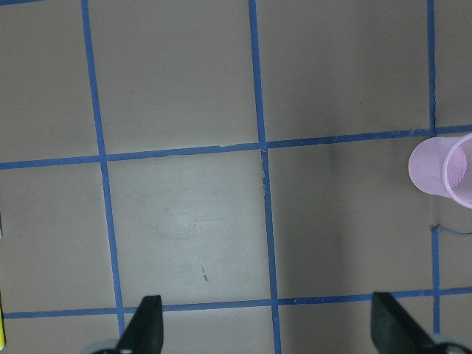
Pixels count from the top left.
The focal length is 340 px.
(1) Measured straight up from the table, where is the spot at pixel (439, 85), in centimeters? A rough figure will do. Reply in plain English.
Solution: Measured up from the table, the spot at pixel (439, 85) is at 0 centimeters.
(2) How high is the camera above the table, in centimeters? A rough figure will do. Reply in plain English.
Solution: The lens's height over the table is 50 centimeters.
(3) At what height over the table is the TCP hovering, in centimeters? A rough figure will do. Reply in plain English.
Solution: The tool tip's height over the table is 35 centimeters.
